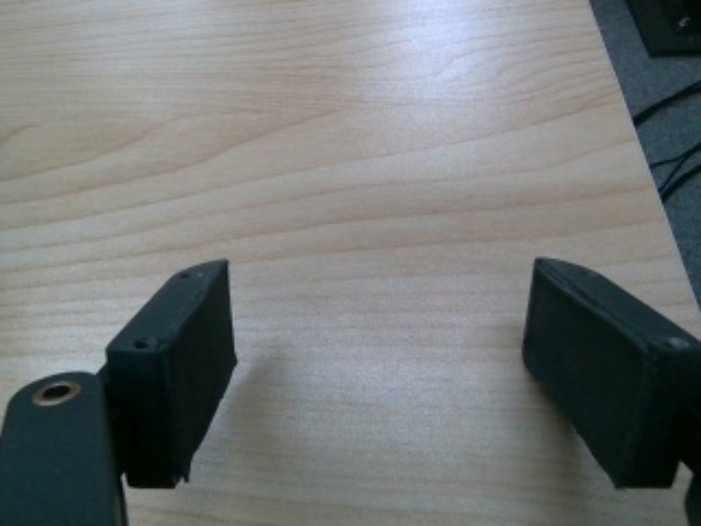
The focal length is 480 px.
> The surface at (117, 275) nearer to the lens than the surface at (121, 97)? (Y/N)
Y
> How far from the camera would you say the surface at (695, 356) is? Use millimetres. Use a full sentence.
The camera's distance to the surface at (695, 356) comes out to 62 mm.
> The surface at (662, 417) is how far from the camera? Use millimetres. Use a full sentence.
From the lens, the surface at (662, 417) is about 64 mm away.
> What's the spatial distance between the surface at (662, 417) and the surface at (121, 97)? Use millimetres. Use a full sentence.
The distance separating the surface at (662, 417) and the surface at (121, 97) is roughly 182 mm.
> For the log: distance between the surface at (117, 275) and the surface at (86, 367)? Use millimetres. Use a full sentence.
The distance of the surface at (117, 275) from the surface at (86, 367) is about 26 mm.
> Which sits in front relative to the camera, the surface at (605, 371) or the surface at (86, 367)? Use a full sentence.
Between the surface at (605, 371) and the surface at (86, 367), the one that comes first in depth is the surface at (605, 371).
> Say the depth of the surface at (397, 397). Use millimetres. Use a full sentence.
The surface at (397, 397) lies at roughly 106 mm from the camera.
